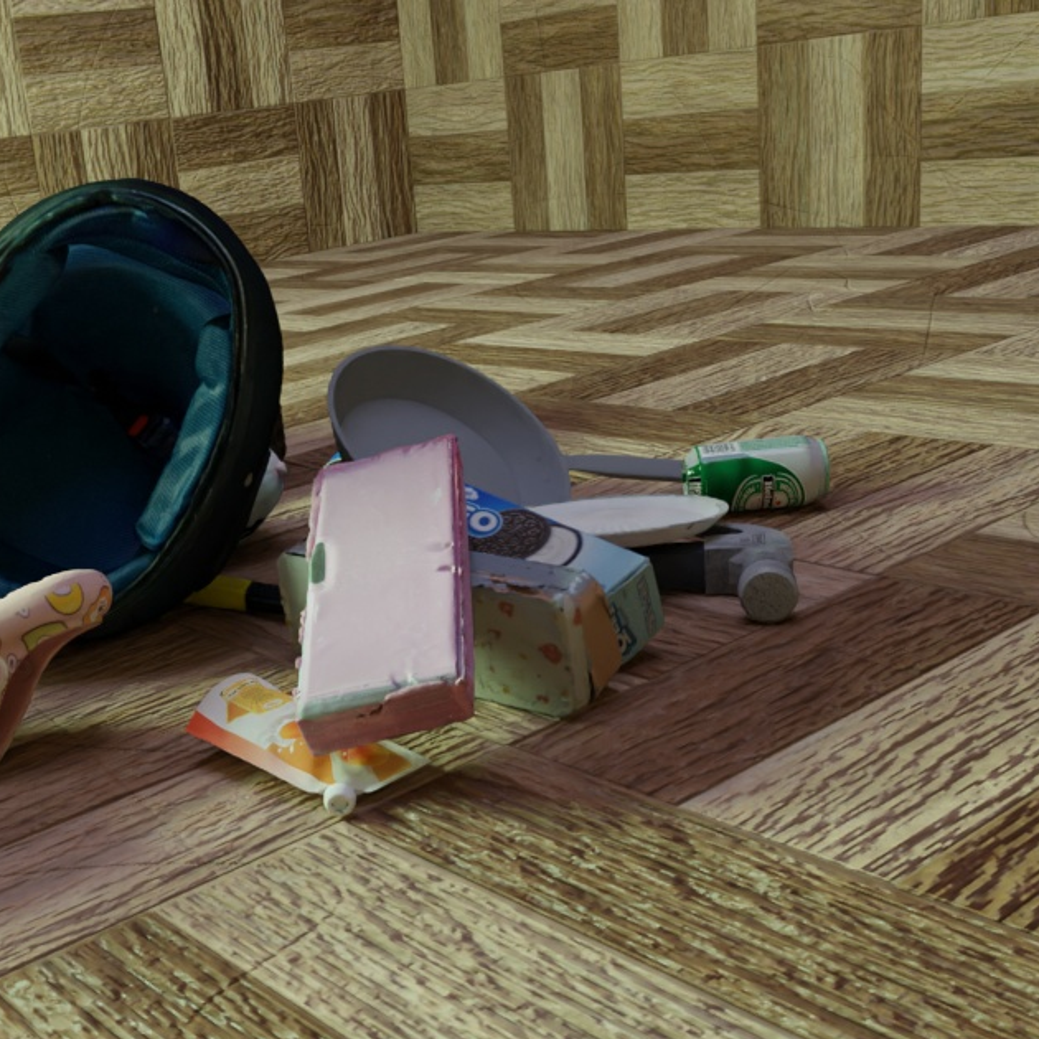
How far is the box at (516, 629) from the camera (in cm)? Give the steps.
Endpoints: (279, 587), (621, 655)
Real size ≈ 20.2 cm
Size in pixels = sqrt((621 - 279)^2 + (655 - 587)^2) = 349 px
Focal length ≈ 1510 px
Distance = focal length * real size / size in pixels = 1510 * 20.2 / 349 = 87.4 cm
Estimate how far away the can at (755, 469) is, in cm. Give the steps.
Endpoints: (681, 481), (829, 467)
Real size ≈ 11.1 cm
Size in pixels = sqrt((829 - 681)^2 + (481 - 467)^2) = 149 px
Distance = focal length * real size / size in pixels = 1510 * 11.1 / 149 = 112.5 cm
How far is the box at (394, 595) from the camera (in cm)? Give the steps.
Endpoints: (384, 453), (384, 740)
Real size ≈ 15.6 cm
Size in pixels = 740 - 453 = 287 px
Distance = focal length * real size / size in pixels = 1510 * 15.6 / 287 = 82.1 cm
